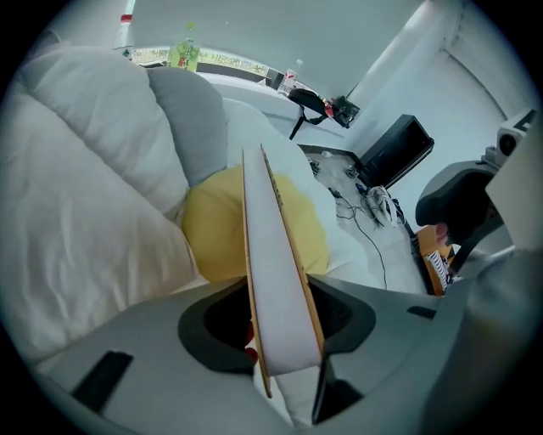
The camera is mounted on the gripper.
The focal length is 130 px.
Looking at this photo, what's the depth of the yellow cushion at (212, 234)? Answer in a sentence. -> The yellow cushion at (212, 234) is at a depth of 23.5 cm.
what is distance of point (323, 227) to the camera
Answer in a sentence. -> Point (323, 227) has a depth from the camera of 37.9 cm.
Tell me the distance from the camera to point (373, 130). Answer in a sentence. -> Relative to the camera, point (373, 130) sits at a depth of 160.1 cm.
What is the Euclidean distance between the yellow cushion at (212, 234) and point (202, 138)? Answer in a sentence. -> The vector from the yellow cushion at (212, 234) to point (202, 138) has a length of 23.2 cm.
What's the depth to point (321, 118)? Answer in a sentence. -> Point (321, 118) appears at a camera distance of 79.1 cm.
Which one is more distant from the lens: point (202, 138) or point (277, 173)? Answer in a sentence. -> In terms of distance to the camera, between point (202, 138) and point (277, 173) the larger belongs to point (277, 173).
